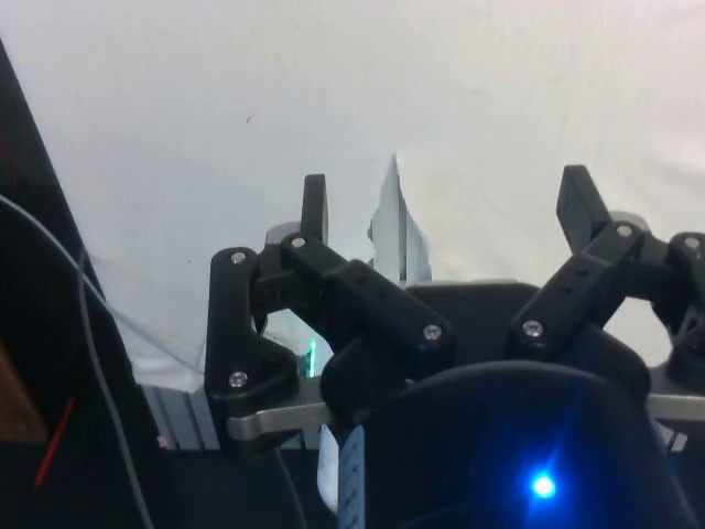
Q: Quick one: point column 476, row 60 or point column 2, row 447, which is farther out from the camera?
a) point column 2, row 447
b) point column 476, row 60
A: a
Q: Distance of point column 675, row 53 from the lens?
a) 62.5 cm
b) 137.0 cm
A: a
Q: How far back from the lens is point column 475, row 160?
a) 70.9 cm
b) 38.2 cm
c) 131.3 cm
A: a
